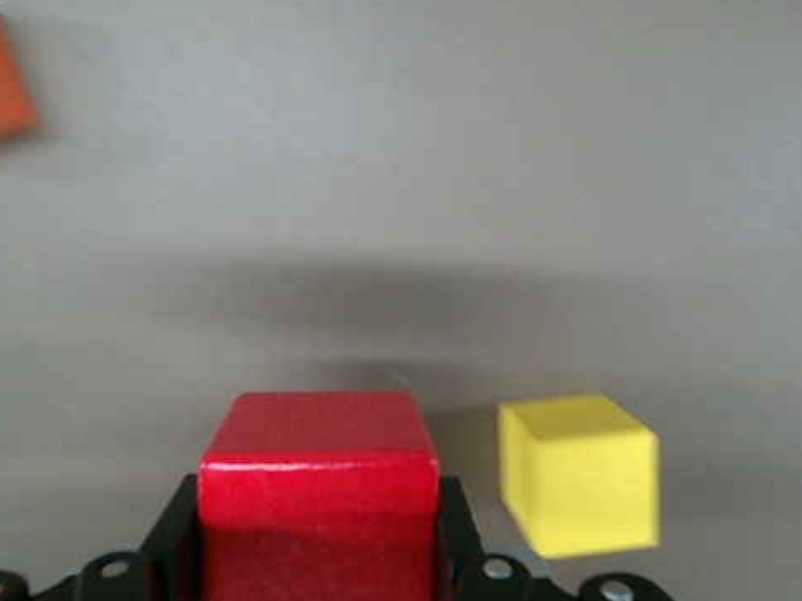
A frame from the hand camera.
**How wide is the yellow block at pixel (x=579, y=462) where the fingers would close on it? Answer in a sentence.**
It's about 7.0 centimeters across.

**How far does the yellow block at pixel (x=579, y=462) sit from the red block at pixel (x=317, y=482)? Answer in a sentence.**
The distance is about 15.8 centimeters.

